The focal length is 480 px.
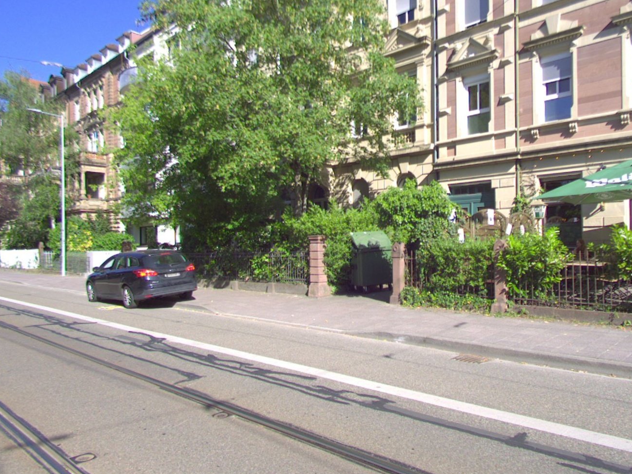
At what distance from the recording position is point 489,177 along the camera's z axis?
51.6 ft

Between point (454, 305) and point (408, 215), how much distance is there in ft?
7.15

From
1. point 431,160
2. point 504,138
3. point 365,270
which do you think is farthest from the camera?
point 431,160

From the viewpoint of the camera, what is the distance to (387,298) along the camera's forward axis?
506 inches

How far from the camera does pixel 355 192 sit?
20716 mm

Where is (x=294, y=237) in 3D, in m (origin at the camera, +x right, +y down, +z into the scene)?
(-0.60, 0.01, 14.37)

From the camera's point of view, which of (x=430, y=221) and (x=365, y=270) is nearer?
(x=430, y=221)

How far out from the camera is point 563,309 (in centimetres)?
861

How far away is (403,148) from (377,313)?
22.1ft

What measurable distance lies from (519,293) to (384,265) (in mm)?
4888

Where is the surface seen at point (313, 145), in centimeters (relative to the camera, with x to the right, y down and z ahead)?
(-5, -228, 1249)

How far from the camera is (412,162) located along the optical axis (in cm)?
1825

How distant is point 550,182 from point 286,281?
28.9ft

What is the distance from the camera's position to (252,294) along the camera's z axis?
15702 mm

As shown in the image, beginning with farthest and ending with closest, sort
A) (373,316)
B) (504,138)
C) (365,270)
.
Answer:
1. (504,138)
2. (365,270)
3. (373,316)

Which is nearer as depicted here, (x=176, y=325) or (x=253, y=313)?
(x=176, y=325)

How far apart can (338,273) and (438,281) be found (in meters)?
3.80

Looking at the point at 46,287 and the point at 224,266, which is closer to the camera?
the point at 224,266

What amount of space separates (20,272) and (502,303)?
1377 inches

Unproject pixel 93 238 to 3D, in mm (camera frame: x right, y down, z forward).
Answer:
(-15443, 148, 35708)

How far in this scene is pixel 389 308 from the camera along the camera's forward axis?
11241 millimetres

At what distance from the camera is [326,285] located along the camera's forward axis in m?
13.4

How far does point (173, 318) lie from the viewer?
12.0m
